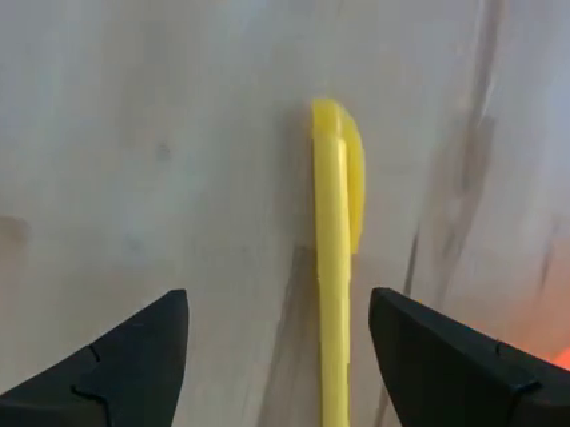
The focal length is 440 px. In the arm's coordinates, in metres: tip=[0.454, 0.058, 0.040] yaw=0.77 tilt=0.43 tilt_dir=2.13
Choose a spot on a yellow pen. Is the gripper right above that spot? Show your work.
Yellow pen: at (333, 254)
Spot straight below the gripper: (269, 301)
Offset right in the image ≈ 0.020 m
Offset up in the image ≈ 0.016 m
Image right, in the arm's axes = (cos(yaw), sin(yaw)) = (cos(0.77), sin(0.77)) = (0.718, 0.696)
Image up, in the arm's axes = (-sin(yaw), cos(yaw)) = (-0.696, 0.718)
Move = offset right × image right + offset up × image up = 0.020 × (0.718, 0.696) + 0.016 × (-0.696, 0.718) = (0.003, 0.025) m
Target = tip + move = (0.454, 0.058) + (0.003, 0.025) = (0.457, 0.083) m
Length of the move = √(0.003² + 0.025²) = 0.025 m
Lined up (within 0.02 m)? 0.025 ≥ 0.02, so no
